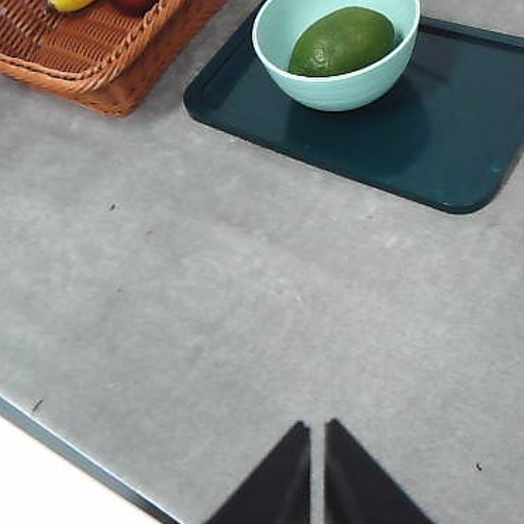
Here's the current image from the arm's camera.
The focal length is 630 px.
> What is the longest measurement of the avocado at (341, 40)?
[A] 7.6 cm
[B] 11.8 cm
[C] 18.3 cm
A
> I'd like the distance from the camera to the avocado at (341, 40).
[A] 89.5 cm
[B] 44.5 cm
B
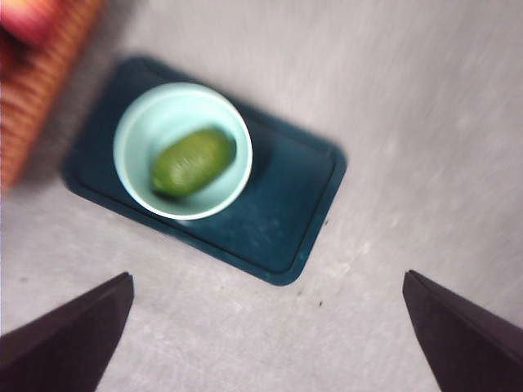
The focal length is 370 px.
> I'd like the distance from the camera to the avocado at (193, 162).
[A] 99.0 cm
[B] 33.4 cm
[C] 170.4 cm
[D] 57.5 cm
B
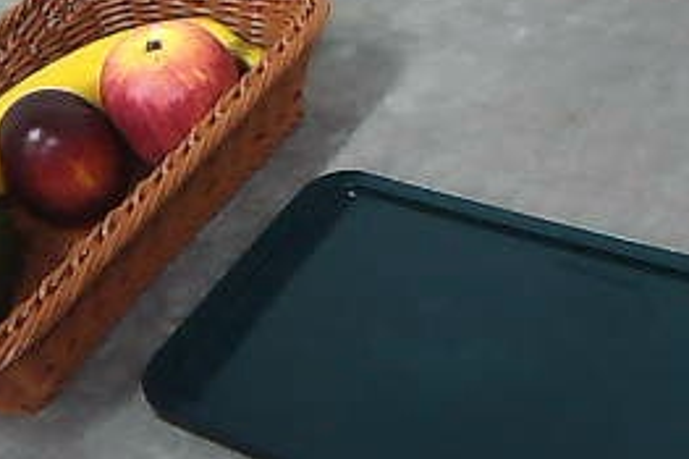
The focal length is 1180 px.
> I'd like the distance from the camera to the wicker basket at (187, 187).
[A] 29.9 cm
[B] 56.4 cm
B
